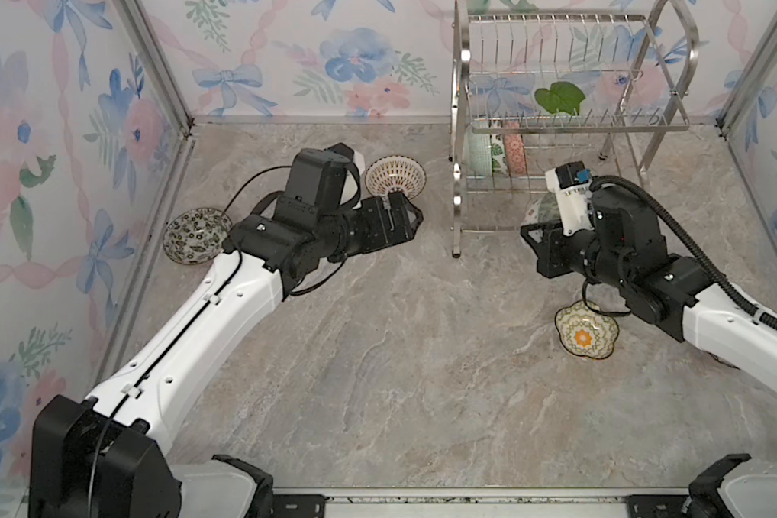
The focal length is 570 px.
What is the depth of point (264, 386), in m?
0.872
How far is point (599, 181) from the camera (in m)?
0.696
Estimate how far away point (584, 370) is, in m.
0.891
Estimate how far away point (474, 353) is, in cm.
91.0
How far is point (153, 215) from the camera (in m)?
1.134
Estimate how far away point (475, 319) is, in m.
0.947
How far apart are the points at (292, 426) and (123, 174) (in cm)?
55.7
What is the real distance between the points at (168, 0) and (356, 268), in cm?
59.7
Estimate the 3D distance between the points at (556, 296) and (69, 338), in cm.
77.7
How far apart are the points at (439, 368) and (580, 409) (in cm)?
22.0
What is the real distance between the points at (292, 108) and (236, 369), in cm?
57.2
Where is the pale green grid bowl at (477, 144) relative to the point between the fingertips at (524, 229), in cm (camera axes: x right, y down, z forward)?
-5.3, -13.7, 18.0
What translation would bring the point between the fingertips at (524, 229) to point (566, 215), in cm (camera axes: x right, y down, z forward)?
3.8, -2.7, -9.6
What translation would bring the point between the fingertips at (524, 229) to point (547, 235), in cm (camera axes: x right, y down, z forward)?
1.0, -0.2, -11.0
